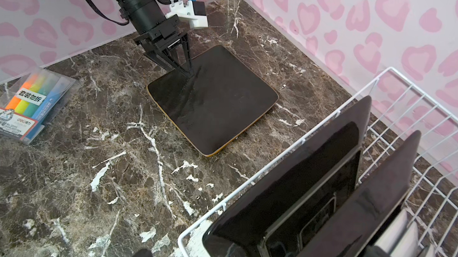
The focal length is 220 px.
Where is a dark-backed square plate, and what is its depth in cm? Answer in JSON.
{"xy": [213, 103], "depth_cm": 44.0}
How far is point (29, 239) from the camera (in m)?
0.316
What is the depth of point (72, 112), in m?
0.416
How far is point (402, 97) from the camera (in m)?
0.470
